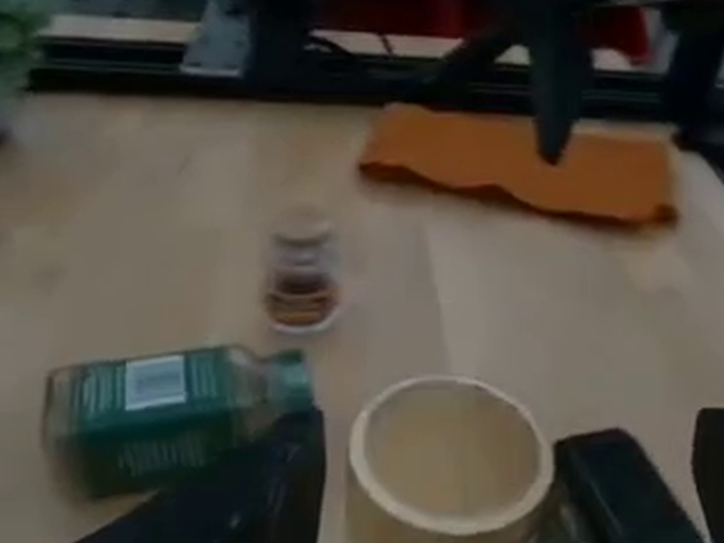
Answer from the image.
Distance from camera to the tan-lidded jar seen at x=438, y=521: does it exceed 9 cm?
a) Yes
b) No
a)
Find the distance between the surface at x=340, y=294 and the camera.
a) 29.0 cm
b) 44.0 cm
b)
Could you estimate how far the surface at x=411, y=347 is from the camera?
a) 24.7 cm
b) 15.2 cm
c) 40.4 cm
c)
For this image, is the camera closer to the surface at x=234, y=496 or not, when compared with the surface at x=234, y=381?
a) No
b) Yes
b)
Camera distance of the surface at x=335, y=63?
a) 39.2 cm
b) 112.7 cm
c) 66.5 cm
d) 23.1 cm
c)
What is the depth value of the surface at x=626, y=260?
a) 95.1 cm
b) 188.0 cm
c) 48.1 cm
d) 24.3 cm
c)
